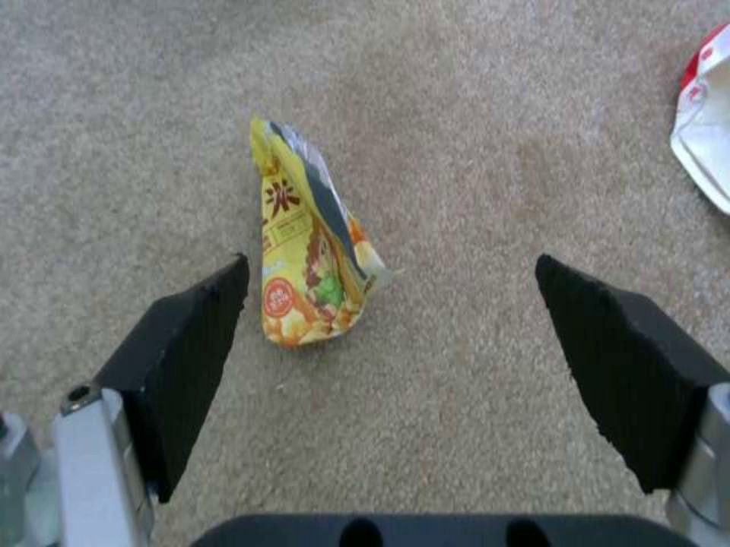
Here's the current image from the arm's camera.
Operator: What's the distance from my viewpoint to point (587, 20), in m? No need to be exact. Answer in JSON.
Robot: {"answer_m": 0.29}
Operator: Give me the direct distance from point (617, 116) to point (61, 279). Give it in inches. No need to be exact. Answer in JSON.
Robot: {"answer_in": 14}
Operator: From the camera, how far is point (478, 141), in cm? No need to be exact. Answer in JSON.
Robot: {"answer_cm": 24}
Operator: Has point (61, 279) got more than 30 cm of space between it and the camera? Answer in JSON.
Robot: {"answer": false}
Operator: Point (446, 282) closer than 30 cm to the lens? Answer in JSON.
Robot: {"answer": true}
